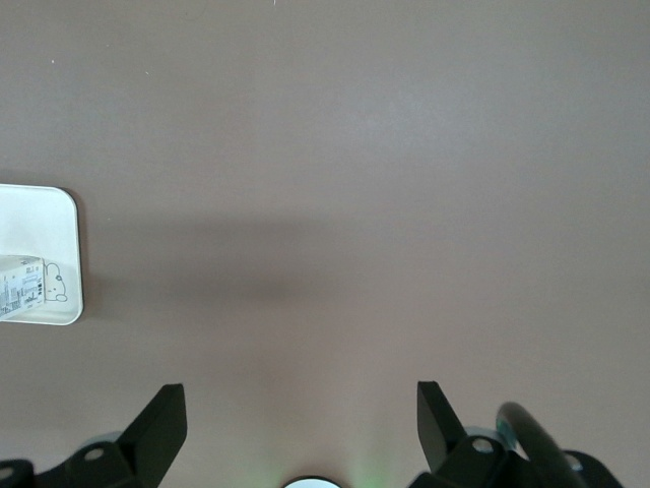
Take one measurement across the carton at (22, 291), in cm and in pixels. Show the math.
Physical size ≈ 8.6 cm
Edges: (22, 255), (22, 312)
Size in pixels = 312 - 255 = 57 px
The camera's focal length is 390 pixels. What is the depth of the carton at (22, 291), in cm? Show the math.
Depth = focal length * physical size / size in pixels = 390 * 8.6 / 57 = 58.8 cm
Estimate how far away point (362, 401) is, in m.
0.642
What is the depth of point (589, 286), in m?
0.591
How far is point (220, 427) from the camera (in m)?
0.661
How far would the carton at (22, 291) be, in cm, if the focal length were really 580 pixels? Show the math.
Depth = focal length * physical size / size in pixels = 580 * 8.6 / 57 = 87.5 cm
